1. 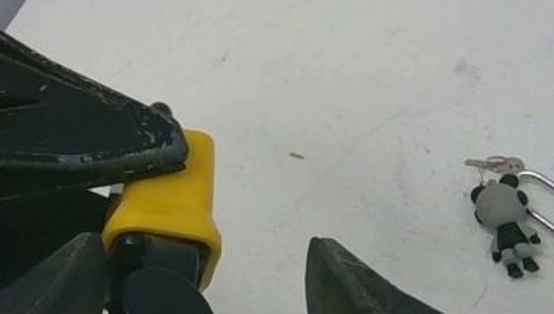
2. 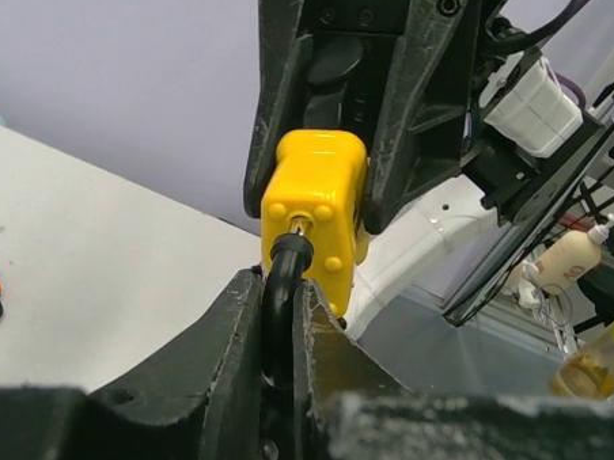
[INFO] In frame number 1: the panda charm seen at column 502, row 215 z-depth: 38 cm
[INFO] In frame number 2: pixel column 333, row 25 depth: 22 cm
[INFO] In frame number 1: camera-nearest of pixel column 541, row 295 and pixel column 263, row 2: pixel column 541, row 295
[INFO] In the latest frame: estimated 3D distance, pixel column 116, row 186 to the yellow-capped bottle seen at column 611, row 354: 73 cm
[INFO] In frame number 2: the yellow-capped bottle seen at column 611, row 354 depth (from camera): 82 cm
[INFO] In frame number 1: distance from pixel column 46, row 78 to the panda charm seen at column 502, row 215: 29 cm
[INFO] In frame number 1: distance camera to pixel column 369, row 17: 51 cm
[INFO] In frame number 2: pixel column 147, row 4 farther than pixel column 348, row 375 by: 65 cm
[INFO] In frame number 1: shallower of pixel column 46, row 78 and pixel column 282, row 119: pixel column 46, row 78
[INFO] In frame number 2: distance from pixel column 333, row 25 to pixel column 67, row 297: 53 cm
